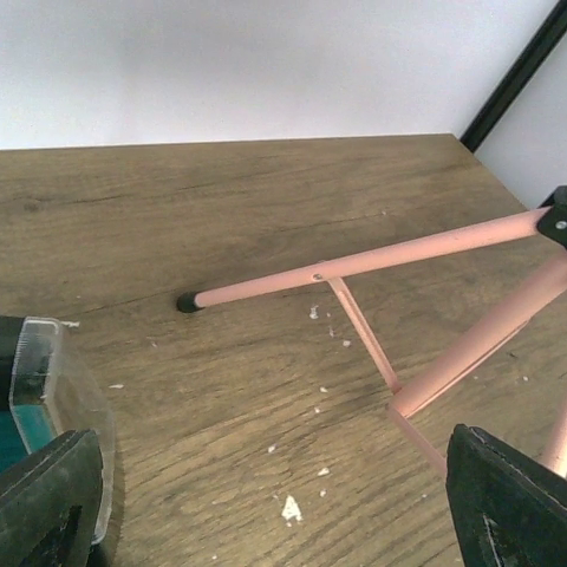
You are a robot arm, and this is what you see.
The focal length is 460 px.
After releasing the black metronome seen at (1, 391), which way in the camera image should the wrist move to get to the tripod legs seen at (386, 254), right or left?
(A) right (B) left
A
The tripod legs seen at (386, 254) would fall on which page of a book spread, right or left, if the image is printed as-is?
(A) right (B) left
A
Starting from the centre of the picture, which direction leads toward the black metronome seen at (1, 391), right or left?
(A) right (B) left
B
